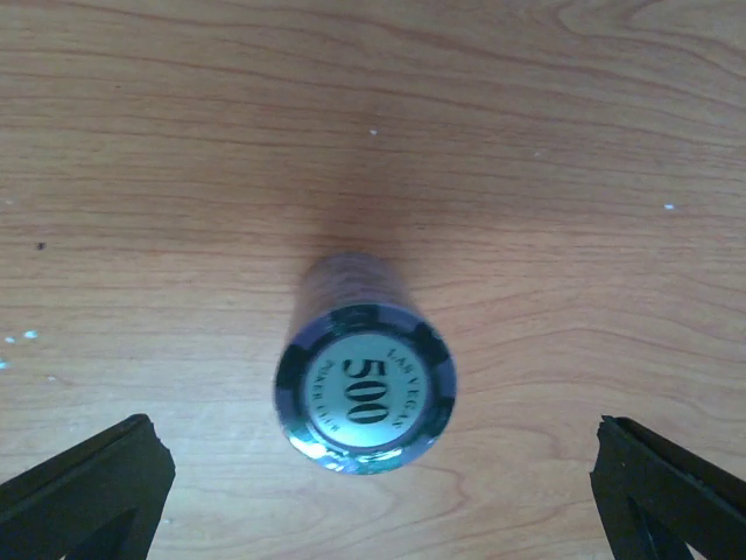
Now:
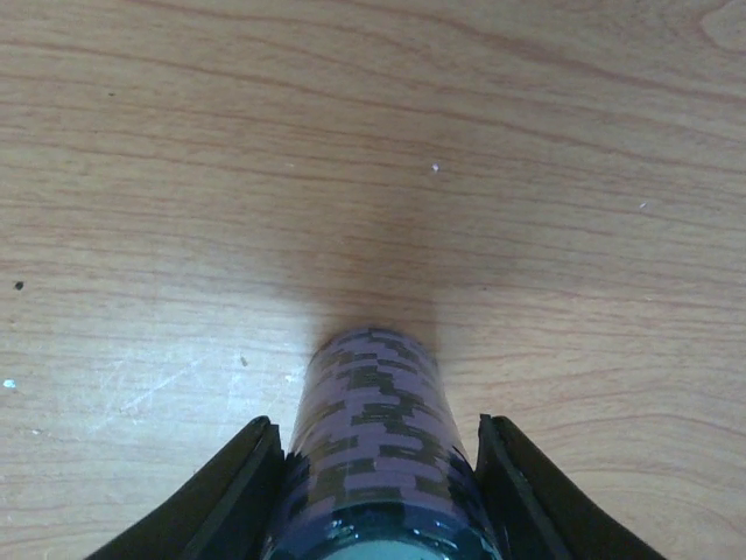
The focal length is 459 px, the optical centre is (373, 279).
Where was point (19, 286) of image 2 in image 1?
[40, 247]
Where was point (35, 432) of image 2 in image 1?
[51, 378]
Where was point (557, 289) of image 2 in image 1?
[480, 225]
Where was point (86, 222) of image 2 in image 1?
[97, 189]
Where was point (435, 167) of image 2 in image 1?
[373, 132]
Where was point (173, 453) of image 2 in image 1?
[172, 390]
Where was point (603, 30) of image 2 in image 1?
[488, 24]
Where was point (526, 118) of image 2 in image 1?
[439, 91]
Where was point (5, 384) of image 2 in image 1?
[26, 335]
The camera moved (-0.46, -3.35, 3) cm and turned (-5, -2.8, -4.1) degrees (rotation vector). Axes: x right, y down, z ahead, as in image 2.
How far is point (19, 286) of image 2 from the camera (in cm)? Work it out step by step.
In image 1: (40, 247)
Lens distortion: small
With the camera's turn undone = (40, 247) rotated by (5, 2.8, 4.1) degrees = (74, 186)
Shift in y = 186 − 286 = -100 px
Pixels from centre = 186 − 279 = -93 px
Depth = (focal length × move down − pixels from centre × move ahead) / shift = (459 × (-3.35) − (-93) × 3) / (-100) = (-1537.65 − (-279)) / (-100) = -1258.65 / (-100) = 12.6 cm
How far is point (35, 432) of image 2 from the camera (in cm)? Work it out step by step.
In image 1: (51, 378)
Lens distortion: small
With the camera's turn undone = (51, 378) rotated by (5, 2.8, 4.1) degrees = (83, 313)
Shift in y = 313 − 432 = -119 px
Pixels from centre = 313 − 279 = 34 px
Depth = (focal length × move down − pixels from centre × move ahead) / shift = (459 × (-3.35) − 34 × 3) / (-119) = (-1537.65 − 102) / (-119) = -1639.65 / (-119) = 13.8 cm
